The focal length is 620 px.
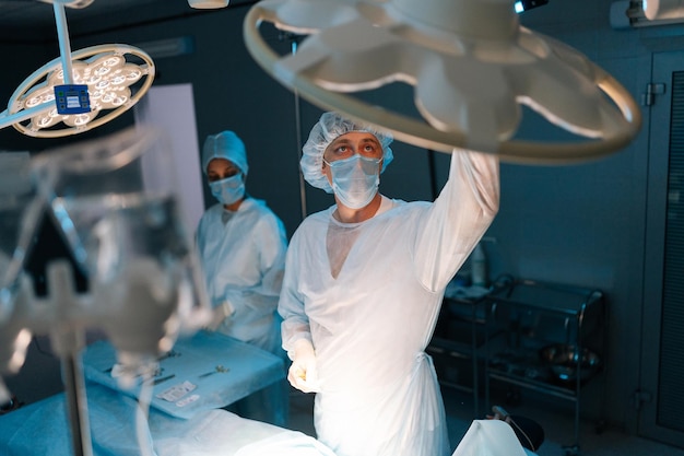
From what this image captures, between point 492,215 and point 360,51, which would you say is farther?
point 492,215

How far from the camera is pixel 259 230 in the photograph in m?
3.17

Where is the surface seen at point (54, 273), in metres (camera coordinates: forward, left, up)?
(0.61, 0.28, -0.05)

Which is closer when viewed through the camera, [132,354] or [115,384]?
[132,354]

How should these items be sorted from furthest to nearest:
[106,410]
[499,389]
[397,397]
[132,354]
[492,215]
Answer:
1. [499,389]
2. [106,410]
3. [397,397]
4. [492,215]
5. [132,354]

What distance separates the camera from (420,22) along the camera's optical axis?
2.35 ft

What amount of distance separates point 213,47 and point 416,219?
147 inches

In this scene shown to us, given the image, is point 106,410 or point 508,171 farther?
point 508,171

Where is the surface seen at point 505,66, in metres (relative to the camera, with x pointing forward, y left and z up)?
(0.68, -0.18, 0.18)

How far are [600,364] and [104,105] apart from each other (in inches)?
115

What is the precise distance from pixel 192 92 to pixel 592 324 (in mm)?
3762

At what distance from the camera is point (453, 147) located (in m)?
0.59

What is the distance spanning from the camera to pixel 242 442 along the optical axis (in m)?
2.03

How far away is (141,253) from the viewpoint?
0.65m

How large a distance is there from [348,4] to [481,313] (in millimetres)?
3403

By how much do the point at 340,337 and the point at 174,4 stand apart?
410 centimetres

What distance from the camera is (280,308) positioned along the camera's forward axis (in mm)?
2260

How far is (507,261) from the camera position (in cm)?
383

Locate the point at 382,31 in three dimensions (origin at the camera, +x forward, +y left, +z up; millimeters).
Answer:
(708, -47, 226)

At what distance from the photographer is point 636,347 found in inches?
136

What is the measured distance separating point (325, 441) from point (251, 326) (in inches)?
49.1

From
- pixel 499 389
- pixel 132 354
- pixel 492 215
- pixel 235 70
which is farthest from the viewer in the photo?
pixel 235 70

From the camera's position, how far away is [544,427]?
12.0 ft
